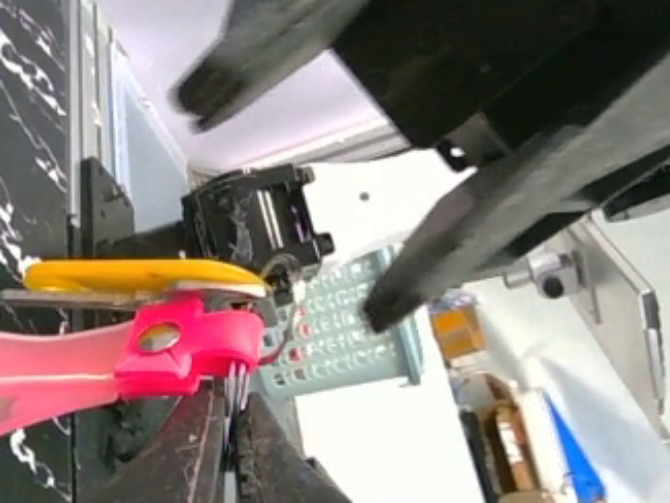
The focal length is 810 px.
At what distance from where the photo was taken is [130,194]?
0.649m

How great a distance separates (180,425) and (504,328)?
2.767 m

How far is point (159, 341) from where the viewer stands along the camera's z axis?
0.137m

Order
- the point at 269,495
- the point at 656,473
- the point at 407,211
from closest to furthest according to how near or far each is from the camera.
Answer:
the point at 269,495
the point at 407,211
the point at 656,473

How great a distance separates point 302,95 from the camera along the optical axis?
84.3 cm

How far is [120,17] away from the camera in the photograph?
2.342 feet

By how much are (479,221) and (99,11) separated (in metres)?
0.642

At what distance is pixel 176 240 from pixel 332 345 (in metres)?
0.355

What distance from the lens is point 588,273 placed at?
0.952m

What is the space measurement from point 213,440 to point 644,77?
9.9 cm

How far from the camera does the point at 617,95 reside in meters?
0.150

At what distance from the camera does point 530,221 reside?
14.7cm

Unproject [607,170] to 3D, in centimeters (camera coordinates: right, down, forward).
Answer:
(4.9, -1.5, 15.4)

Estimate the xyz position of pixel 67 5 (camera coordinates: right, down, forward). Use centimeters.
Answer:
(-22.0, -20.2, 65.4)

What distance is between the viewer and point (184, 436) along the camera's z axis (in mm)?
112

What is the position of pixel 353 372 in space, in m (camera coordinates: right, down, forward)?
(0.018, 0.128, 0.859)

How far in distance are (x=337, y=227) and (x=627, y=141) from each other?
1.210 ft

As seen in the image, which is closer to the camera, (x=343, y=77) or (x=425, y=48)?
(x=425, y=48)

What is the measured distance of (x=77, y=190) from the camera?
55.0 cm

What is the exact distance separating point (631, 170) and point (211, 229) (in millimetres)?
363

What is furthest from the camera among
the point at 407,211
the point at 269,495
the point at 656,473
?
the point at 656,473

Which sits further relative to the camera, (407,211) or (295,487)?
(407,211)

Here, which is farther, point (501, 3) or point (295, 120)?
point (295, 120)
